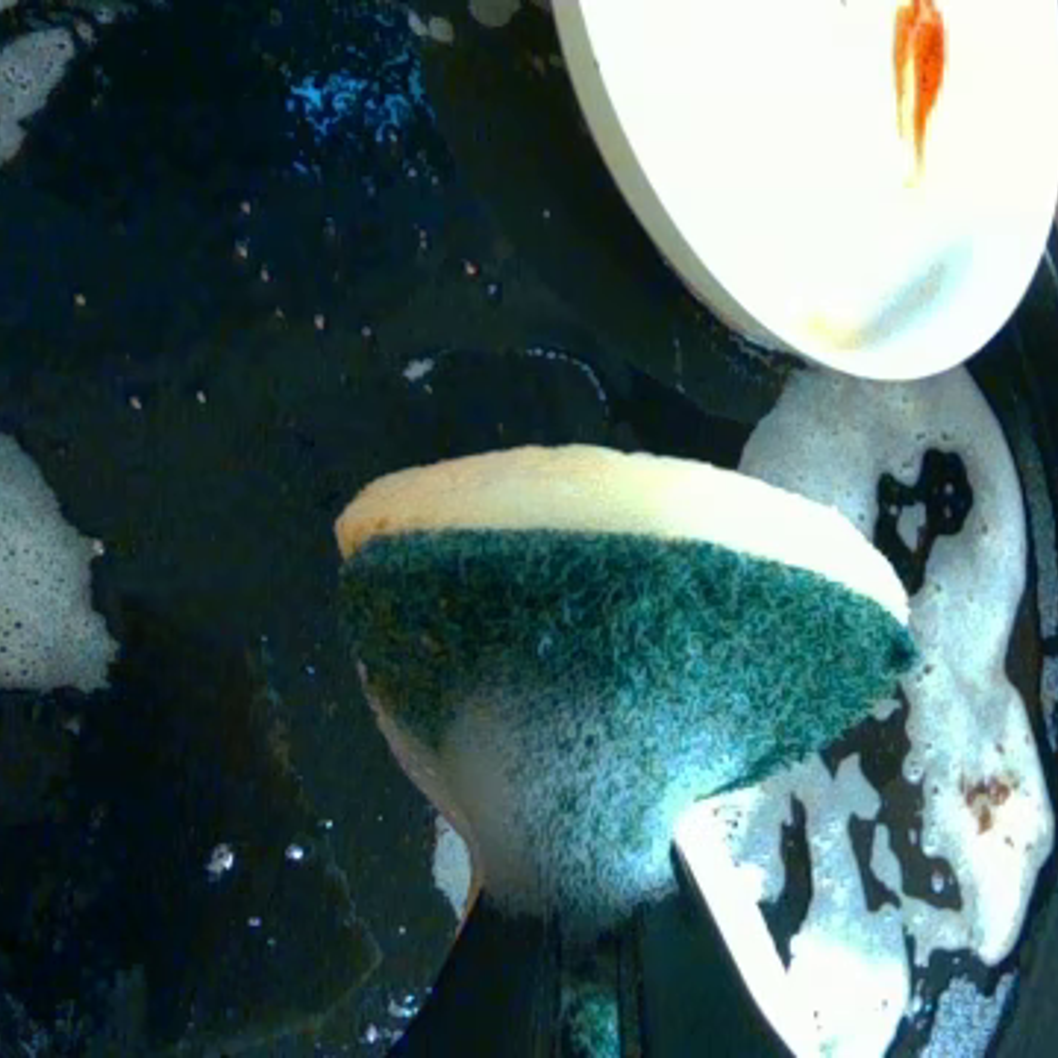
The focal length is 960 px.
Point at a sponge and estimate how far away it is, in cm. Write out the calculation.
Location: (627, 615)
Edge pixels: (510, 452), (724, 790)
Apparent span = sqrt((724 - 510)^2 + (790 - 452)^2) = 400 px
Real span: about 3.6 cm
Distance from the camera = focal length * real span / apparent span = 960 * 3.6 / 400 = 8.6 cm
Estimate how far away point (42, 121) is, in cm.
14.2
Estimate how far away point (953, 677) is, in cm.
26.9
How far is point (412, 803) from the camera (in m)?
0.161
